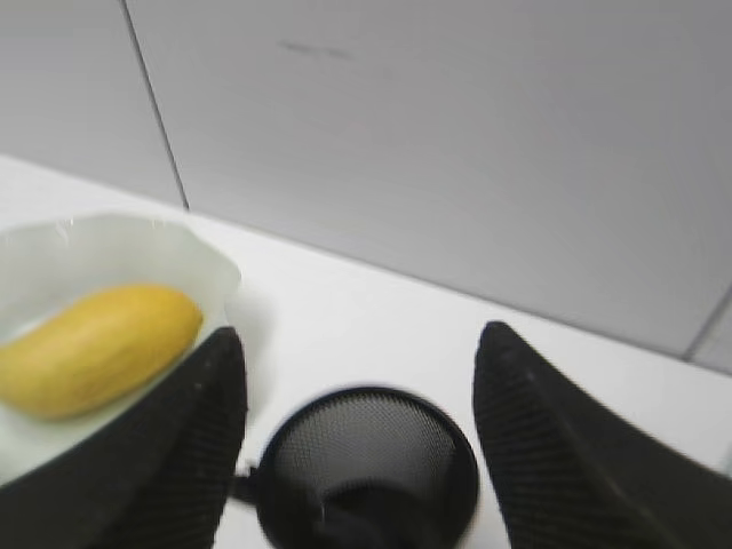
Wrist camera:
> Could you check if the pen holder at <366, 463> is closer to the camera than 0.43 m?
Yes
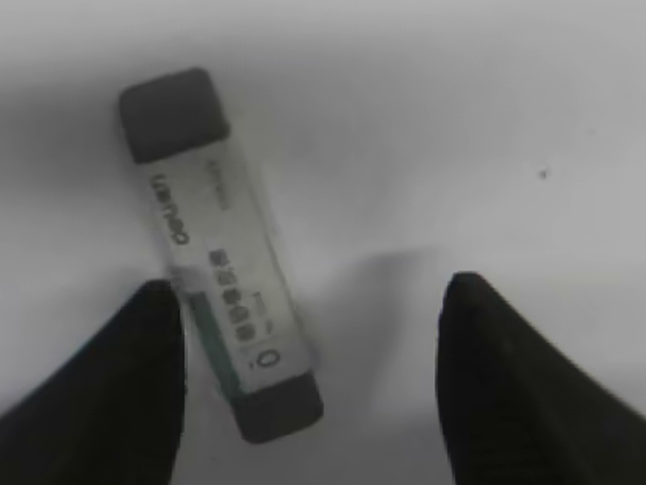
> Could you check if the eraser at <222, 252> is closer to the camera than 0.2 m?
Yes
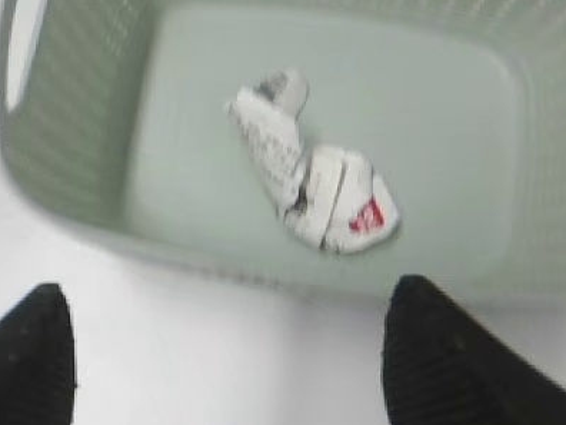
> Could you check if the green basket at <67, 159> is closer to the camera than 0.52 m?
Yes
